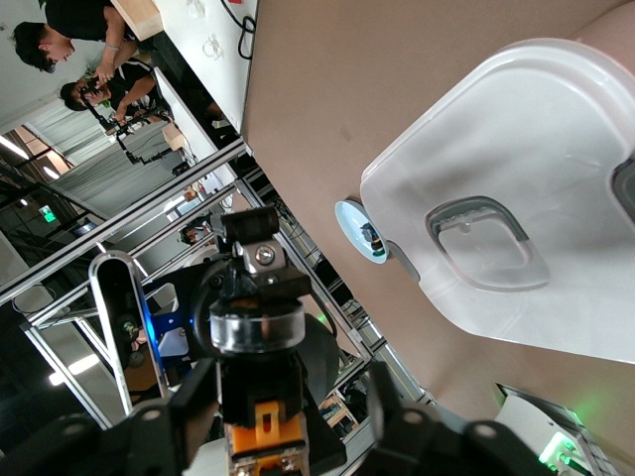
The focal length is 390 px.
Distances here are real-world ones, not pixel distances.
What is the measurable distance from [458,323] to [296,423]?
344mm

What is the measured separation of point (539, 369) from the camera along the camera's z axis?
2.198 feet

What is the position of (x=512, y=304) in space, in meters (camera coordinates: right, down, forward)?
(0.174, 0.059, 0.345)

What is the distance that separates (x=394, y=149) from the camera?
0.35 meters

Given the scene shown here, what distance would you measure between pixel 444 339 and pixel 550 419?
278 mm

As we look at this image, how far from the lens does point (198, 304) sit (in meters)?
0.25

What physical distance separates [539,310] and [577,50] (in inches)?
8.18

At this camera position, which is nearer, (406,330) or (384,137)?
(384,137)

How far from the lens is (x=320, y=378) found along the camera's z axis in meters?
0.25

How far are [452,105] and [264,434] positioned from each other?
230 mm

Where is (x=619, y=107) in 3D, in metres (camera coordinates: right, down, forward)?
(0.144, -0.063, 0.183)

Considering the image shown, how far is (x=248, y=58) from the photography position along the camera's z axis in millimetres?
871

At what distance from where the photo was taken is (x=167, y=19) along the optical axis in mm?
1200

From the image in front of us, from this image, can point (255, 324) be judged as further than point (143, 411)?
Yes

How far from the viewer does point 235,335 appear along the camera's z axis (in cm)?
15.7

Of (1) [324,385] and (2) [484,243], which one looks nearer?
(1) [324,385]

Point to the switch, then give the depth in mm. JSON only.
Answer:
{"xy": [558, 448], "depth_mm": 710}

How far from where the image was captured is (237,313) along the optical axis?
159 millimetres
